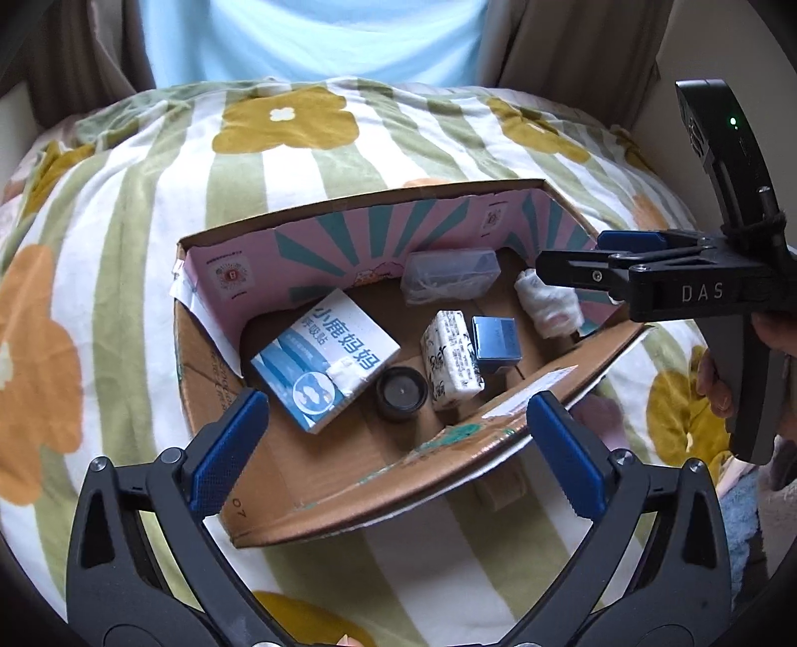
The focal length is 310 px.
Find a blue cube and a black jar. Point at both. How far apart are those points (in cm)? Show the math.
Blue cube: pixel (496, 344), depth ≈ 22.6 cm
Black jar: pixel (401, 393), depth ≈ 20.3 cm
Offset across the image ≈ 7.9 cm
Depth offset = 22.6 − 20.3 = 2.3 cm
Distance = √(offset across the image² + depth offset²) = √(7.9² + 2.3²) = 8.2 cm
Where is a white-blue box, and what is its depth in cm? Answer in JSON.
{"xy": [327, 359], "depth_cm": 19.8}
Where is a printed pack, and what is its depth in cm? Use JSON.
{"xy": [451, 359], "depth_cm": 20.2}
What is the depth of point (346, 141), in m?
0.413
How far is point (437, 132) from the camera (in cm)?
50.8
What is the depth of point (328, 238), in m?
0.208
